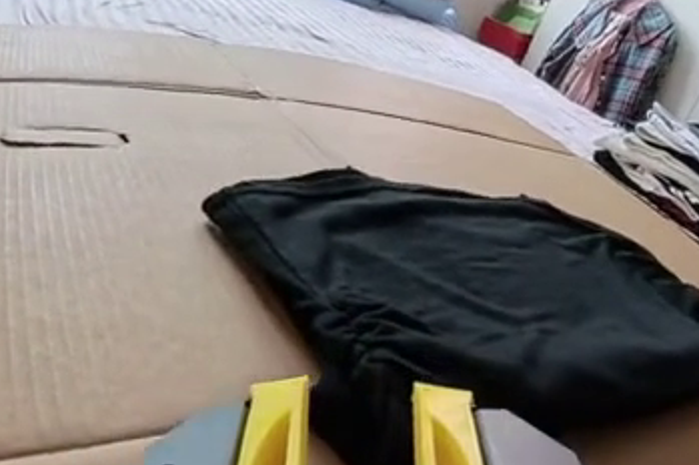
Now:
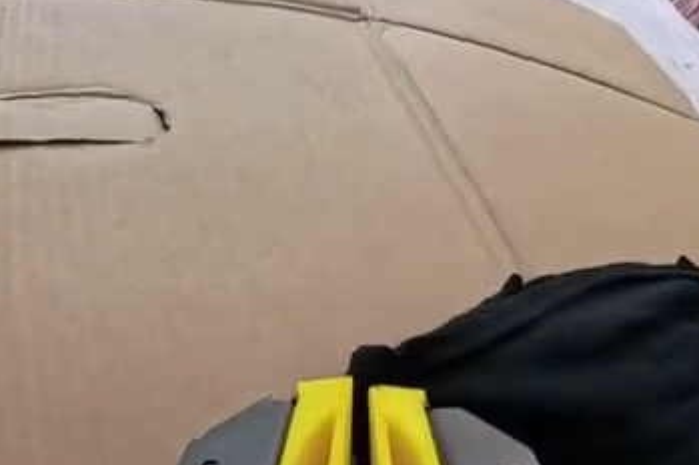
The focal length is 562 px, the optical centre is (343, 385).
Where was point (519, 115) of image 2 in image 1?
[388, 143]
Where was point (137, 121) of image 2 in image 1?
[111, 139]
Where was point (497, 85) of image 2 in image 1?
[371, 129]
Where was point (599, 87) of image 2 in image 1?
[466, 133]
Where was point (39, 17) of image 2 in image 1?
[43, 96]
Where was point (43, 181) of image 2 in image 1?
[53, 160]
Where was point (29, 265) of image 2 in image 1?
[46, 190]
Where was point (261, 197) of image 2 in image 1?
[192, 170]
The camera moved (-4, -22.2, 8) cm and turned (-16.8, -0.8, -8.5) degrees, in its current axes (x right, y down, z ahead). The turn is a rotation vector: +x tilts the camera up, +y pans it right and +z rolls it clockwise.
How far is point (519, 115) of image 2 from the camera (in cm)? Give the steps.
Match in image 1: (388, 143)
Lens distortion: too large to triangulate
Depth ≈ 47.7 cm
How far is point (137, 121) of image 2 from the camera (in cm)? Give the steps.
Match in image 1: (111, 139)
Lens distortion: too large to triangulate
Depth ≈ 29.7 cm
